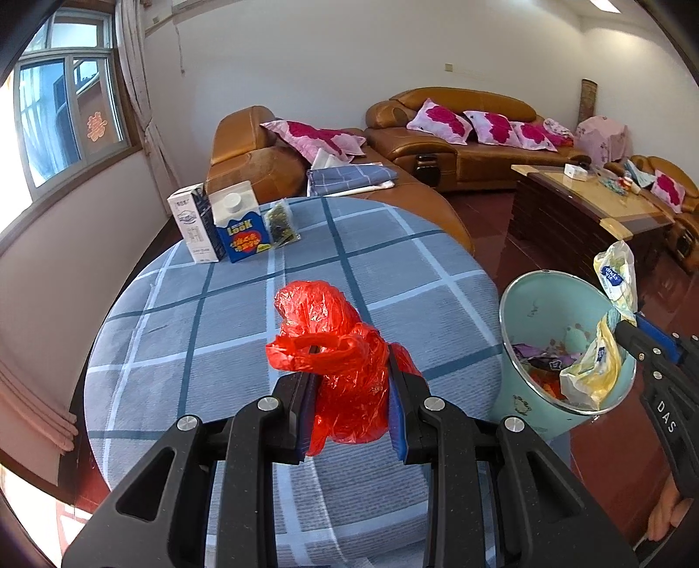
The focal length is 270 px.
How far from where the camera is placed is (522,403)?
0.768 ft

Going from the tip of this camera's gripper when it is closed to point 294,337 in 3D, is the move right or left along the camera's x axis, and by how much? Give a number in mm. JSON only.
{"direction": "left", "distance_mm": 22}

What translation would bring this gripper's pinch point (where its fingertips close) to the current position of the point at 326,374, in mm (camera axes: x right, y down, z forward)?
(-9, -3, -34)

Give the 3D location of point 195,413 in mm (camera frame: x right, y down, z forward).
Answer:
(-152, 125, 213)

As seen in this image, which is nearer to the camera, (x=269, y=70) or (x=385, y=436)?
(x=385, y=436)

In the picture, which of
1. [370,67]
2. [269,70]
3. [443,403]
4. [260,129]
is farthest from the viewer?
[370,67]

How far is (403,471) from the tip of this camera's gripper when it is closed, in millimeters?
108

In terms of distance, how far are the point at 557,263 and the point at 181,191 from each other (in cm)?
157.7

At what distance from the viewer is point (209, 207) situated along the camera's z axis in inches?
14.80

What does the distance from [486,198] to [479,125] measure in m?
0.74

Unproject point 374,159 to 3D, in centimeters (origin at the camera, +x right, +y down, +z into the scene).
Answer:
(15.6, -82.4, 160.3)

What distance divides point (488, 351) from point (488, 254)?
131.7 centimetres

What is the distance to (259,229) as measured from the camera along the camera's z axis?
40.1 cm

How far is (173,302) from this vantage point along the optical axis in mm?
346

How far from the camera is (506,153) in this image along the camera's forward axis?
1.69 m

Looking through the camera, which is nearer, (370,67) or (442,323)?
(442,323)

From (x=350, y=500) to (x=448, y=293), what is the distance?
23.0cm

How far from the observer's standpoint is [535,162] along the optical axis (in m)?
1.71

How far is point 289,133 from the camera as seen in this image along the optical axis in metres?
1.24

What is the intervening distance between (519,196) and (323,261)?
1440mm

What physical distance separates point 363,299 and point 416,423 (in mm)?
241

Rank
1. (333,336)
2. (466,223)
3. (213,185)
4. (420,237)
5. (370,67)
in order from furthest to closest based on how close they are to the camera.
(370,67)
(466,223)
(213,185)
(420,237)
(333,336)

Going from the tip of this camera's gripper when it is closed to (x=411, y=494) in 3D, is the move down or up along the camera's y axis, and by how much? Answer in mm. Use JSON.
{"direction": "down", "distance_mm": 109}

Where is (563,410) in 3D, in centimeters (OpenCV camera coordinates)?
(20.5, 11.8, 17.8)

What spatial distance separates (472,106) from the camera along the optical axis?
6.398ft

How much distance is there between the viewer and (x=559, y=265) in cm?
110.5

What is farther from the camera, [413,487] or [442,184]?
[442,184]
